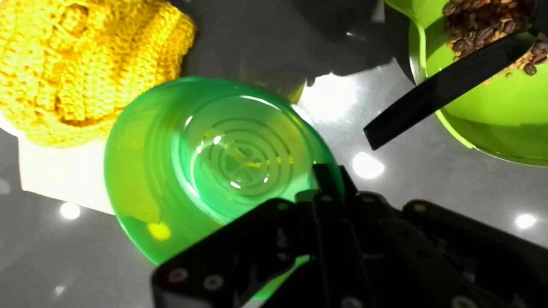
I'd like the distance from the camera to the green bowl near (227, 160). I need it in mm. Format: JSON
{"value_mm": 201}
At what distance from the camera does the spot at (133, 260) appear? I need it in mm. Format: JSON
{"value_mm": 411}
Camera-to-spot at (26, 266) range? I need it in mm. Format: JSON
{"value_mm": 436}
How much more distant than the spot at (165, 276) is the spot at (44, 157)? I need it in mm. Format: JSON
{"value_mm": 272}
Camera distance of the spot at (420, 102)? I need it in mm. Format: JSON
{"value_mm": 191}
Which is closer: the spot at (54, 207), the spot at (404, 128)? Format: JSON
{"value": "spot at (404, 128)"}
